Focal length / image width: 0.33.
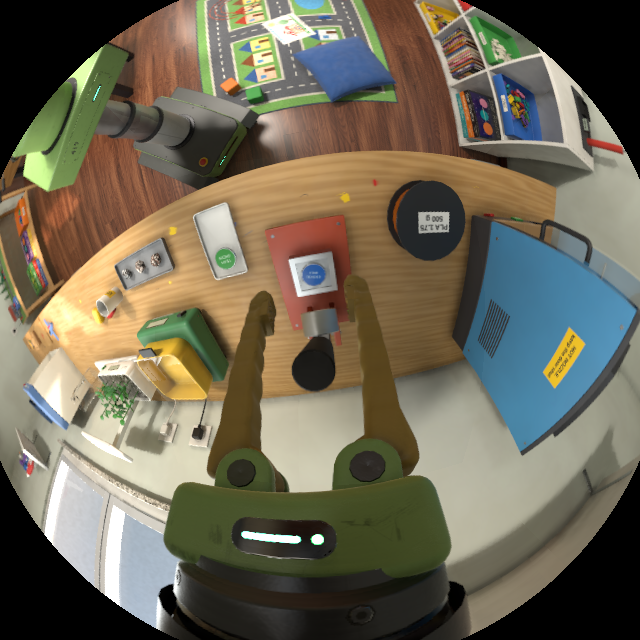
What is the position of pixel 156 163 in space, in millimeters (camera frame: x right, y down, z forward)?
(-900, -861, 675)

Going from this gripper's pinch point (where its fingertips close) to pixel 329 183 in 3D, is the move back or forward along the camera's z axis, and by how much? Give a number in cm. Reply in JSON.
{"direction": "forward", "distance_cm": 15.2}

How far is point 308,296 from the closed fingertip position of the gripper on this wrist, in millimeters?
275

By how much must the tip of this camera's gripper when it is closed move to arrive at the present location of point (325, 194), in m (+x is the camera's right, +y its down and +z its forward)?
(0.019, -0.209, 0.164)

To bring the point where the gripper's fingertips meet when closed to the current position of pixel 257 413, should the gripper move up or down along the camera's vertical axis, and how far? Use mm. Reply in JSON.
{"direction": "down", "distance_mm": 57}

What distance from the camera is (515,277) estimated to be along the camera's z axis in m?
0.263

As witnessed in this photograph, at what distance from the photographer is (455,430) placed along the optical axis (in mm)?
454

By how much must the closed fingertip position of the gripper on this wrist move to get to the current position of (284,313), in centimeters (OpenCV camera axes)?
(-7.3, 0.4, 30.8)

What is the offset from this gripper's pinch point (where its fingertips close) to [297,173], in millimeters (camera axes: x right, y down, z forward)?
(-31, -241, 137)

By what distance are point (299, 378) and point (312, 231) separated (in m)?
0.310

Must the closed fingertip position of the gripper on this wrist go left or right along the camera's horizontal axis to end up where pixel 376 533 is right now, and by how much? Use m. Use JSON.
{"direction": "right", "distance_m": 0.018}

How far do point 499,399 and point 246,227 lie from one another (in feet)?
2.151

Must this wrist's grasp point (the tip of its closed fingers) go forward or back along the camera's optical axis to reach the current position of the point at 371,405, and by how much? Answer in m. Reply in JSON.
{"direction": "back", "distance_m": 0.108}

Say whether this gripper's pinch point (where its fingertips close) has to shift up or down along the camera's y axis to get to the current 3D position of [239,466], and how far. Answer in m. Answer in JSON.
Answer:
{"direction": "down", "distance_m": 0.061}

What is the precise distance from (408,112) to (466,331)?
1274mm

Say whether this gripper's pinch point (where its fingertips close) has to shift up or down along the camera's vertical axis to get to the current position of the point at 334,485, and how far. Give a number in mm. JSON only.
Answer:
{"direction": "down", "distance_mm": 60}

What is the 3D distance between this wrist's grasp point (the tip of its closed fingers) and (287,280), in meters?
0.262

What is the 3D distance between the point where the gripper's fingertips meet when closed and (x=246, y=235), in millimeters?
279

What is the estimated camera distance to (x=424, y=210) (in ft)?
1.017

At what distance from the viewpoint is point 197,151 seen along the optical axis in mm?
644
